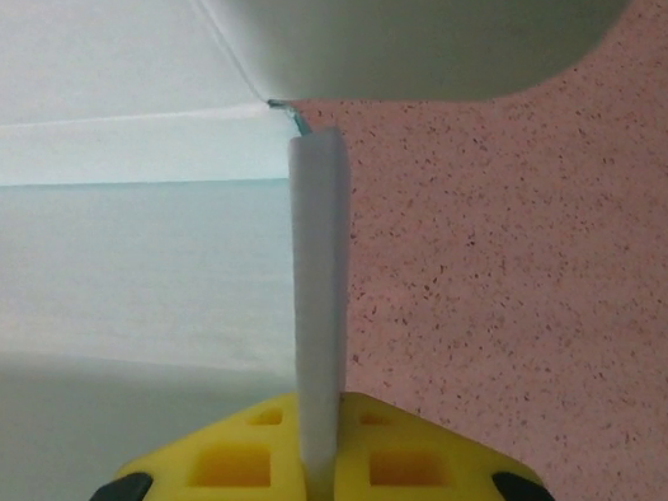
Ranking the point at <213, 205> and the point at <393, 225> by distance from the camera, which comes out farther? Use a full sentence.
Of the pair the point at <213, 205> and the point at <393, 225>, the one farther out is the point at <393, 225>.

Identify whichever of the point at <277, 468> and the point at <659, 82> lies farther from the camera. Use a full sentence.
Out of the point at <277, 468> and the point at <659, 82>, the one further from the camera is the point at <659, 82>.

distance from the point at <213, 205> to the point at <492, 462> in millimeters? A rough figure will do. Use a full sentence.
The direct distance between the point at <213, 205> and the point at <492, 462> works out to 85 mm.

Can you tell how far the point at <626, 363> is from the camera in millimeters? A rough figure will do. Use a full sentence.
From where the picture was taken, the point at <626, 363> is about 304 mm away.

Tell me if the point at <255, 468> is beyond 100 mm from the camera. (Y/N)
N.

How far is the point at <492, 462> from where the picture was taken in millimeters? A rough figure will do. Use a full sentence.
The camera is separated from the point at <492, 462> by 67 mm.

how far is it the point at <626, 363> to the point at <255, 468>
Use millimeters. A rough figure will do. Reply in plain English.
Straight-line distance, the point at <626, 363> to the point at <255, 468>: 298 mm.

